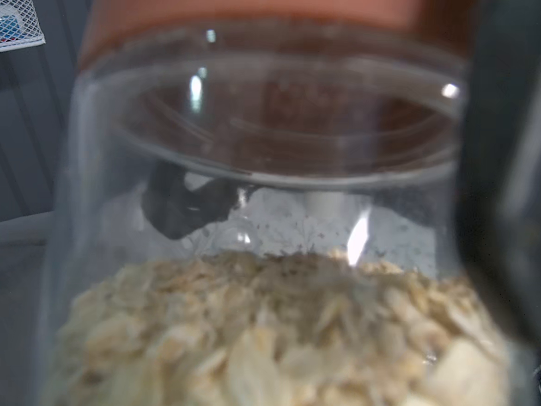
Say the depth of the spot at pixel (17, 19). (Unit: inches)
13.6 in
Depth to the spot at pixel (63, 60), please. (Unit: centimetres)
51.4 cm
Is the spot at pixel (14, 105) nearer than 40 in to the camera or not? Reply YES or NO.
YES
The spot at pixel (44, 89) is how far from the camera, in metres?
0.498 m
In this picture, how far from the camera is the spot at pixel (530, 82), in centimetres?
2.2 cm
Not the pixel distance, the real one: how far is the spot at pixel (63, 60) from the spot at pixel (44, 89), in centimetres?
5.8 cm
